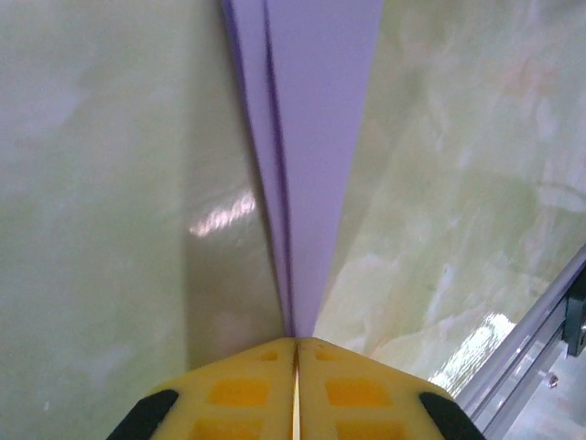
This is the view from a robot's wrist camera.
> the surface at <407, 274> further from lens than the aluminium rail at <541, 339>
no
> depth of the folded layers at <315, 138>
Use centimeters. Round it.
8
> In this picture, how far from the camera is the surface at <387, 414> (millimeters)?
58
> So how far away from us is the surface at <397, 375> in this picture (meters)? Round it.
0.07
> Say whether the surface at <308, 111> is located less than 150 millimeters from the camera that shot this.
yes
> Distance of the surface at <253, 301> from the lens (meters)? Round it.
0.08
